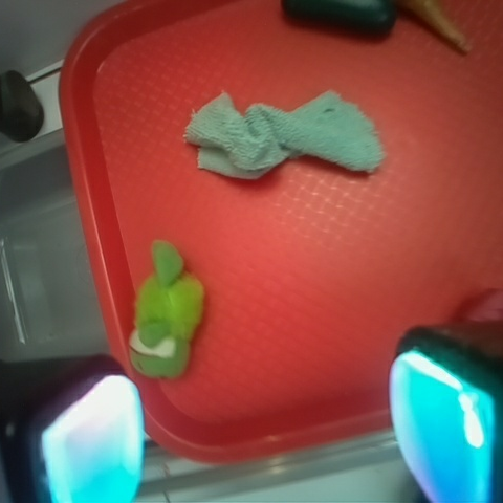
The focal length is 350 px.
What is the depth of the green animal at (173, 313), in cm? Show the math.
Actual size: about 3.6 cm
Edges: (136, 302), (201, 323)
Size in pixels = sqrt((201 - 136)^2 + (323 - 302)^2) = 68 px
Depth = focal length * actual size / size in pixels = 350 * 3.6 / 68 = 18.5 cm
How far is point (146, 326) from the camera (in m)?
0.18
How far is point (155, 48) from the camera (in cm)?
22.0
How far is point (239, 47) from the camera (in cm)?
21.4
